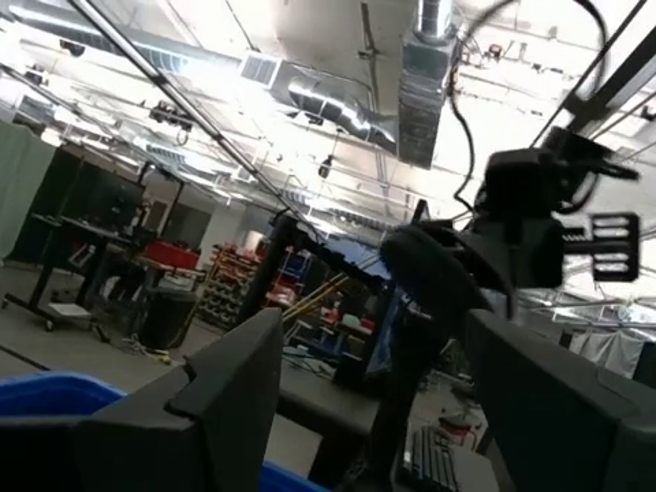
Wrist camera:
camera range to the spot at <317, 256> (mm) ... 1184
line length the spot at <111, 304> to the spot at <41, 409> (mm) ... 4216
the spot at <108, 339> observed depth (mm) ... 3878
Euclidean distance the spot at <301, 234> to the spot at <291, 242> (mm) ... 32
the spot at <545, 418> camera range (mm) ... 72
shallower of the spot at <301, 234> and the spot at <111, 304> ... spot at <301, 234>
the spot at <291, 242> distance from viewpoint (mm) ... 1120
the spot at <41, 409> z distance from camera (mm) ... 455
